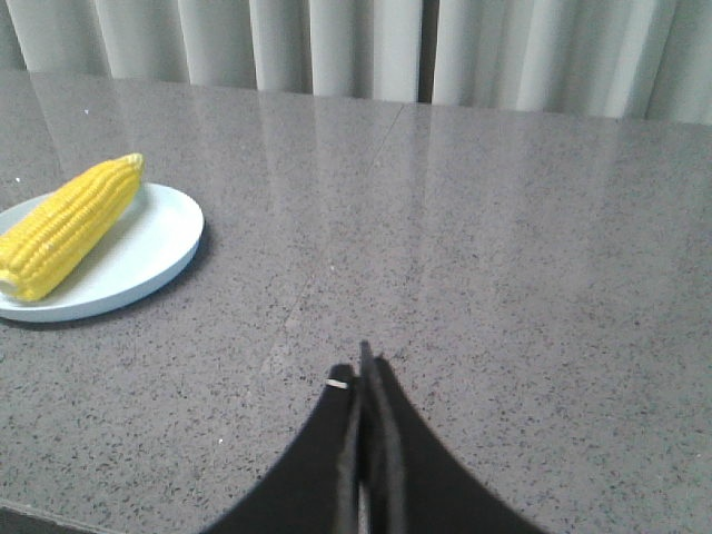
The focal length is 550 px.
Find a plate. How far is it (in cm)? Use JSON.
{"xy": [156, 250], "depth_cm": 45.4}
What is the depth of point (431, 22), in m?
0.725
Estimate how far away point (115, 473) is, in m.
0.288
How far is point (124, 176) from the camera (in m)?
0.477
